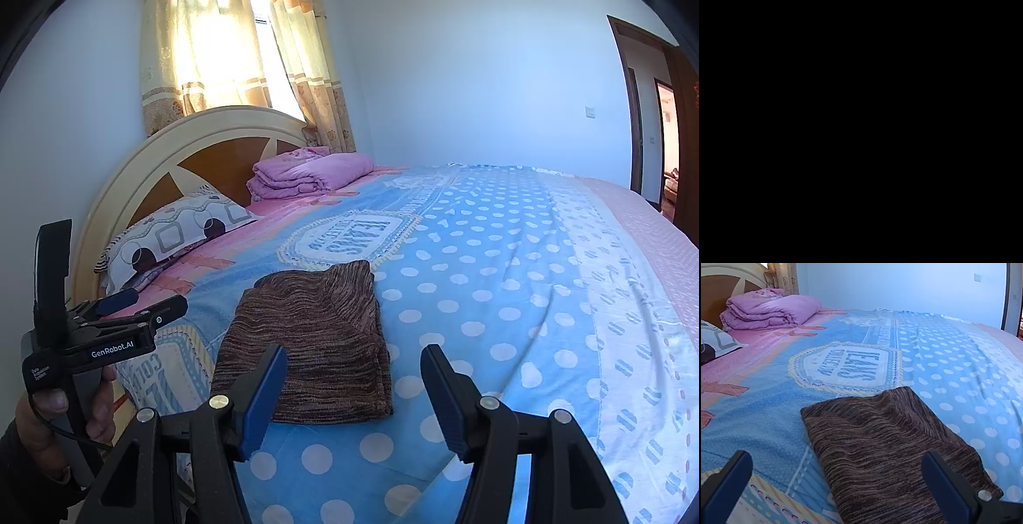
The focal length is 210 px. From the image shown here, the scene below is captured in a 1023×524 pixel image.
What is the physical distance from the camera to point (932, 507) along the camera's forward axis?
0.650 ft

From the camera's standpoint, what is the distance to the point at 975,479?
9.05 inches

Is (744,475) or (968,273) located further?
(968,273)

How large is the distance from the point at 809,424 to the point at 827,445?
0.05m

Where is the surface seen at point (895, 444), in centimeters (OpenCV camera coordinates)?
(4.7, 7.0, 27.3)

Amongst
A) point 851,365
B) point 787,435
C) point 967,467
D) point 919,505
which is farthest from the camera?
point 851,365

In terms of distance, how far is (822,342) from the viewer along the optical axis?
2.358 feet

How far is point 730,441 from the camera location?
27.1 centimetres

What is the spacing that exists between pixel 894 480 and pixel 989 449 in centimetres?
20.1

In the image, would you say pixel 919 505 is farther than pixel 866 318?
No

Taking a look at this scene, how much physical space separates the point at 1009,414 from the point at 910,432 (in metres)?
0.28

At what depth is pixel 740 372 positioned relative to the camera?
1.573 feet

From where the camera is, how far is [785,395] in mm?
402

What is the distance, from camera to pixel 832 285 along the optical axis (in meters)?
2.13

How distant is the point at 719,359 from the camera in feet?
1.82

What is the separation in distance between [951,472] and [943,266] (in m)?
2.47

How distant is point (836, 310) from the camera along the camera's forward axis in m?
1.38

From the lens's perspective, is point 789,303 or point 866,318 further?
point 866,318

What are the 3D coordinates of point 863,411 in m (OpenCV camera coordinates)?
(0.002, 0.028, 0.316)

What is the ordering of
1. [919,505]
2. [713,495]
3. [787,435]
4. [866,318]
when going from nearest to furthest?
[713,495] → [919,505] → [787,435] → [866,318]

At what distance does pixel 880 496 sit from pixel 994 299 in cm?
267.6

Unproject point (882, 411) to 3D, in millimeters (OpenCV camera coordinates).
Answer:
(33, 30, 335)

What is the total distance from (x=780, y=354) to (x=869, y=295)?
1878 millimetres
